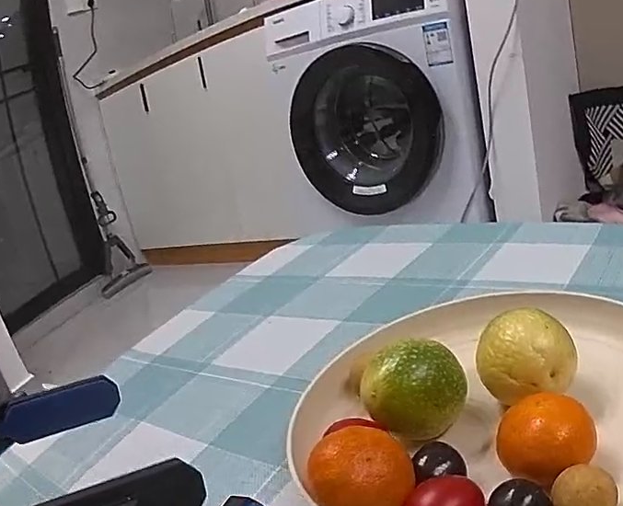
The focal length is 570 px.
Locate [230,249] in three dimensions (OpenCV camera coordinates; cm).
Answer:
(-28.9, -1.7, 198.8)

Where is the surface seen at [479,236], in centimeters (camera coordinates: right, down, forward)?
(14.3, -1.5, 46.6)

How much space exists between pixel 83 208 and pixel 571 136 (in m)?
1.837

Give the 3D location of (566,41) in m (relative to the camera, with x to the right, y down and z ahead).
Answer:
(0.653, -0.615, 1.379)

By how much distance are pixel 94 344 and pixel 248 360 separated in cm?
156.6

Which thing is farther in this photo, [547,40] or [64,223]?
[64,223]

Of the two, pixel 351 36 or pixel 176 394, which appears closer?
pixel 176 394

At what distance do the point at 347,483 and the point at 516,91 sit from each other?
1.186m

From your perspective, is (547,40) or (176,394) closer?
(176,394)

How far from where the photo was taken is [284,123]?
155.1 cm

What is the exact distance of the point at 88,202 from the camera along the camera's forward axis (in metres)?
2.220

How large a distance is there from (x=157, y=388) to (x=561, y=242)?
32.0 centimetres

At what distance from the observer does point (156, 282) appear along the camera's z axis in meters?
2.161

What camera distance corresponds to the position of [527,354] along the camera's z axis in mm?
213

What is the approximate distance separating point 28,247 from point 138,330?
2.368 feet

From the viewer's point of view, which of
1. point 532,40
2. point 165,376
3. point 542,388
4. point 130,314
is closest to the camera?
point 542,388

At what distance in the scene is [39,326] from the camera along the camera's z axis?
2.020 metres

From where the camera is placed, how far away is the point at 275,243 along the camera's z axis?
1.832 m

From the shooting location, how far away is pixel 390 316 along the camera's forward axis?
1.213 feet

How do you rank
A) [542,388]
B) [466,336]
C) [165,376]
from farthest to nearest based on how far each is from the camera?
[165,376] → [466,336] → [542,388]

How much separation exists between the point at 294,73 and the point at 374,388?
1.363 m

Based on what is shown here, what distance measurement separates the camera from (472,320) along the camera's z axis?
0.978 feet

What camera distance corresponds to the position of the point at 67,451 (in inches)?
13.15
